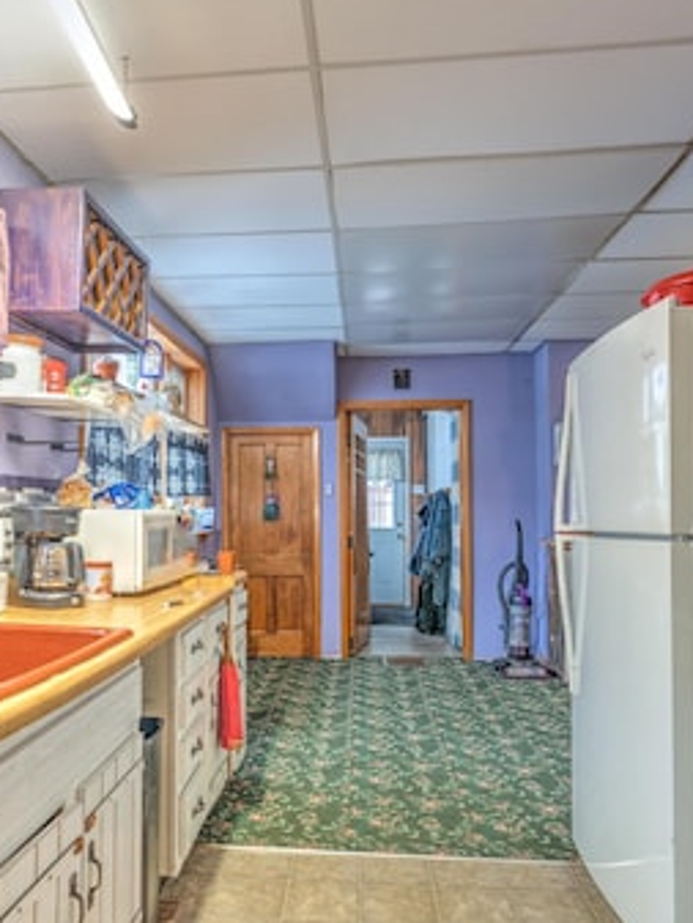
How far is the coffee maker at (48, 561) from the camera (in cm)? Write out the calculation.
Endpoints: (47, 503), (47, 606)
Actual size ≈ 34.2 cm
Apparent size = 606 - 503 = 103 px
Focal length ≈ 730 px
Depth = focal length * actual size / apparent size = 730 * 34.2 / 103 = 242.4 cm
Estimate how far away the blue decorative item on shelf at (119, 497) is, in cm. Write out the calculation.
Endpoints: (95, 494), (151, 497)
Actual size ≈ 24.0 cm
Apparent size = sqrt((151 - 95)^2 + (497 - 494)^2) = 56 px
Depth = focal length * actual size / apparent size = 730 * 24.0 / 56 = 312.9 cm
